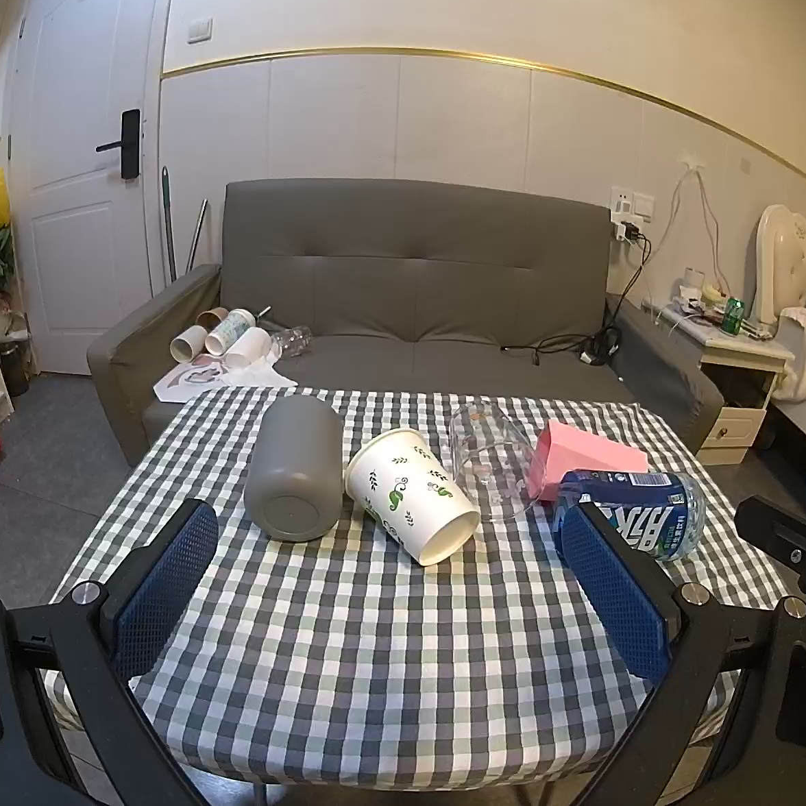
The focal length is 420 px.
- In an unmirrored copy of the camera image, which side of the grey cup at [295, 467] would the cut blue-labelled plastic bottle cup at [638, 518] appear on: left or right?
= right
- To make the centring error on the pink box at [589, 459] worse, should the camera be rotated right or left?
= left
- To push the grey cup at [295, 467] toward the cut blue-labelled plastic bottle cup at [638, 518], which side of the grey cup at [295, 467] does my hand go on, left or right, from the camera's view?
= left
- Which side edge, right or left, could the pink box at [589, 459] reach with the shorter sideways trip?
= right
